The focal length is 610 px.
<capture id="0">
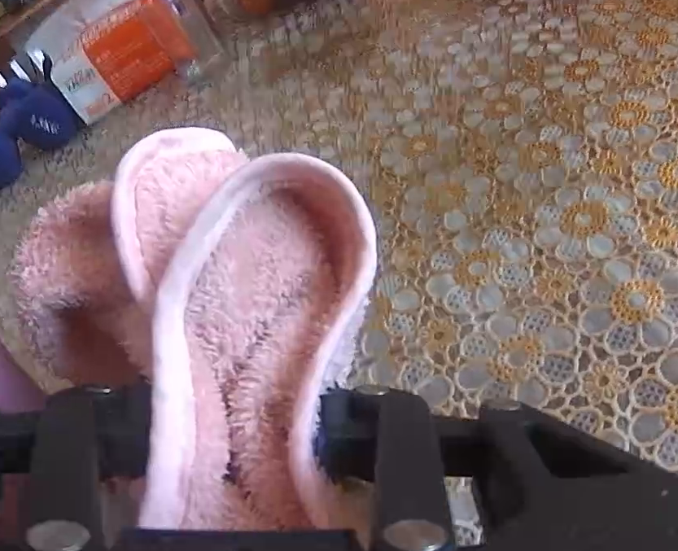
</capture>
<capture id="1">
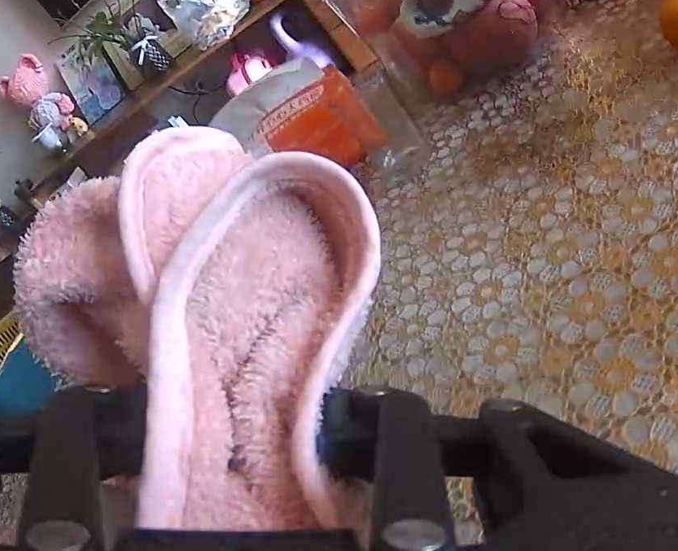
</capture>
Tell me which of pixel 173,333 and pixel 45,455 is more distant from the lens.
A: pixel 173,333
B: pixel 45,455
A
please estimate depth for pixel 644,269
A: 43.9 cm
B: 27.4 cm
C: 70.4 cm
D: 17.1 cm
B
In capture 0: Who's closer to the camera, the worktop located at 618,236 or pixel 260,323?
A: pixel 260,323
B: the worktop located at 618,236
A
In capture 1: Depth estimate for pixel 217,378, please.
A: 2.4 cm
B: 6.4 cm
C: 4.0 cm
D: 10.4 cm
D
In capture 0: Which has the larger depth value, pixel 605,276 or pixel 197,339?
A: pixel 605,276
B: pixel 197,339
A
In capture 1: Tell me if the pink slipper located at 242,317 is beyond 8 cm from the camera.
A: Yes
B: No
A
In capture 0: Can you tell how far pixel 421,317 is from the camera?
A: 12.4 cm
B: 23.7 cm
B
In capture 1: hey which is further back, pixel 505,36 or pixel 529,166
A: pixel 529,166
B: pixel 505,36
B
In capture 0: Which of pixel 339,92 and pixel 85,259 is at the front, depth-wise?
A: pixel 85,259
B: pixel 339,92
A
